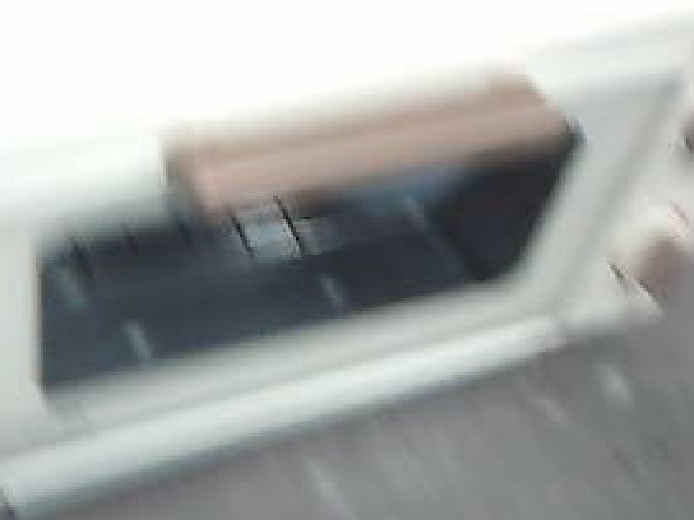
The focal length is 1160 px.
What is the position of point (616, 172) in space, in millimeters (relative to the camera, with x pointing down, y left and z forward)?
(-35, -108, 497)

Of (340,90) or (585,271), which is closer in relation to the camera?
(340,90)

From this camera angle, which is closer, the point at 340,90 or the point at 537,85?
the point at 340,90

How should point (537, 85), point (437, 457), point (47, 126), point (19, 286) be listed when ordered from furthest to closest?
1. point (437, 457)
2. point (537, 85)
3. point (19, 286)
4. point (47, 126)

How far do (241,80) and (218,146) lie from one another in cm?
2.2

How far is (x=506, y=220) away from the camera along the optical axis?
0.52 meters

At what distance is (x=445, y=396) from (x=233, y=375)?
13.2 cm

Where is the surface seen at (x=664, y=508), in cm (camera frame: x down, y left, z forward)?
(11.5, -14.4, 54.6)

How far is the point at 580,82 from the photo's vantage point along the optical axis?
44.0 cm

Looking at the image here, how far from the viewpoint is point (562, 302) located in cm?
55.8

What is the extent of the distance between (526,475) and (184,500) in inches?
6.32

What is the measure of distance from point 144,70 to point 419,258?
244 millimetres

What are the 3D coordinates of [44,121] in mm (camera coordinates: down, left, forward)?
(-42, 89, 341)

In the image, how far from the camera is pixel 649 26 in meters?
0.44

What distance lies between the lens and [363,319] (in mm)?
506

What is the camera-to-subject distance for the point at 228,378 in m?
0.48

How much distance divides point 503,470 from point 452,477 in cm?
2.5

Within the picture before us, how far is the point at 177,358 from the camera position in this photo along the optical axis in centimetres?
50.1

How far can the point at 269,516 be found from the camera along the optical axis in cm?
50.0

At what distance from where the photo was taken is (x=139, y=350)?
498 millimetres

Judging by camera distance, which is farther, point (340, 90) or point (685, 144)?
point (685, 144)

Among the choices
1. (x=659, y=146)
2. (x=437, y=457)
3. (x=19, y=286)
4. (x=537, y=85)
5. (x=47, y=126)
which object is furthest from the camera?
(x=437, y=457)

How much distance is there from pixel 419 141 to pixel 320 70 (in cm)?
3.9
